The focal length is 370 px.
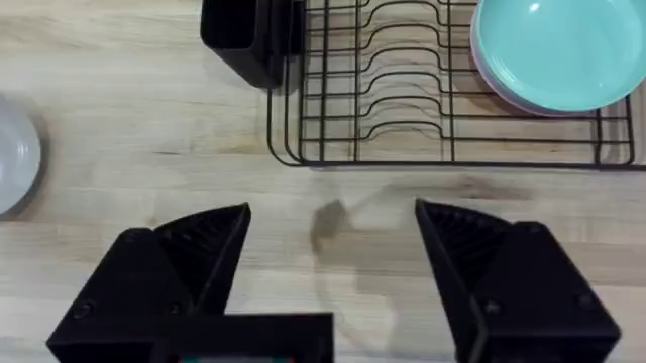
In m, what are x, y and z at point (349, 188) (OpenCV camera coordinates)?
(0.026, 0.014, 0.434)

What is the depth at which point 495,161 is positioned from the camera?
42.5cm

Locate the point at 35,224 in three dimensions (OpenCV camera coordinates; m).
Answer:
(-0.365, 0.060, 0.461)

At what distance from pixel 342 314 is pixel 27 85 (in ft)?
1.645

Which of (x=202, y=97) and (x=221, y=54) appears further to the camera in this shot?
(x=202, y=97)

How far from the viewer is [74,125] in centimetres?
47.4

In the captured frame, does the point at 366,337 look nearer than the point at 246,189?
Yes

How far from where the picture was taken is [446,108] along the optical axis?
0.437m

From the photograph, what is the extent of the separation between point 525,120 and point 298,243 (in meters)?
0.300

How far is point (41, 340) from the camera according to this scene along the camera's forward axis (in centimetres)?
44.1

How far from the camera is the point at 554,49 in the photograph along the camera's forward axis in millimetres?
390

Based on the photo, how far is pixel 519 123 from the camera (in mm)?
428

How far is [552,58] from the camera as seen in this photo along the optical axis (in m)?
0.388

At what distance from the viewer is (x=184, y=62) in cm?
47.2

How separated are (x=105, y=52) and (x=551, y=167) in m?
0.566

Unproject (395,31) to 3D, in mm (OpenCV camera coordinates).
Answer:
(83, -178, 454)

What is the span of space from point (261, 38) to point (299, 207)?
0.632 feet

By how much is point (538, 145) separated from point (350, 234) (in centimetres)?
23.8

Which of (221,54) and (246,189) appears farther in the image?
(246,189)

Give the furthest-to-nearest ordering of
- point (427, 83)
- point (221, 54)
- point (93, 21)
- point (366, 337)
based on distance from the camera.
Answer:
point (93, 21) > point (427, 83) > point (366, 337) > point (221, 54)

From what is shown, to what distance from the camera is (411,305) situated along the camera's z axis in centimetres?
41.2

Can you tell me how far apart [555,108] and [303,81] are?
0.273m

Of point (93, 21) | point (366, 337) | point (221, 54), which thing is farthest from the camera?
point (93, 21)
